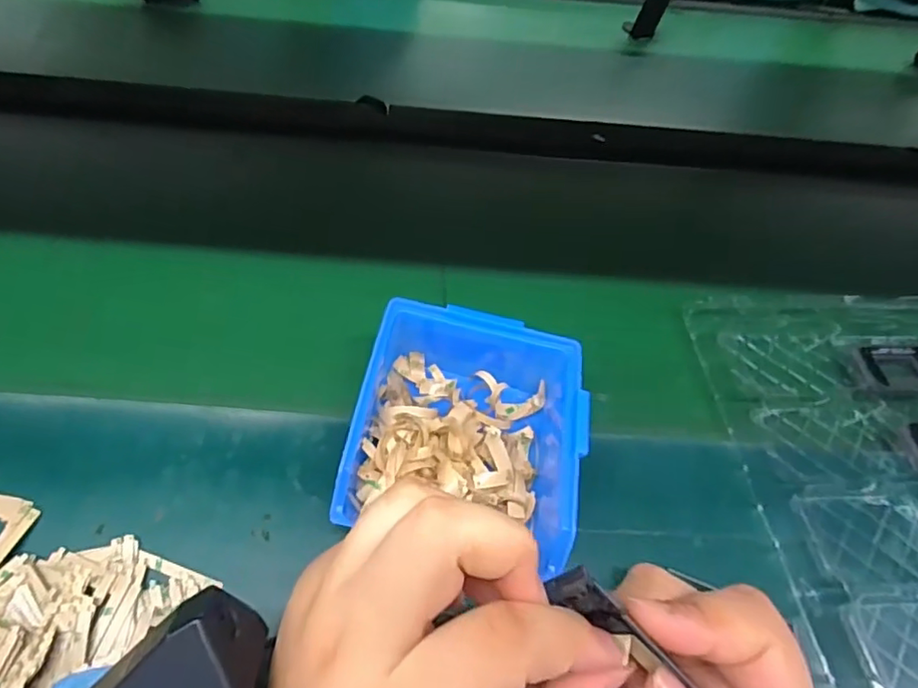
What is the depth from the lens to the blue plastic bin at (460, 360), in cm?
32.9
